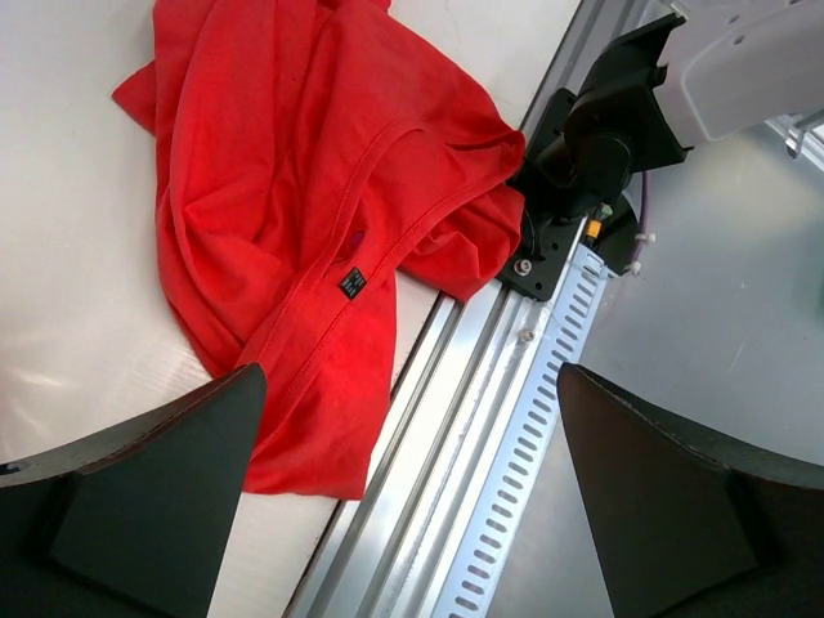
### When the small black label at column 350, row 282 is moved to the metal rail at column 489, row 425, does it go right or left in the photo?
Right.

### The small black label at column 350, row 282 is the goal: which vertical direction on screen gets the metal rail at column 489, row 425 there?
Up.

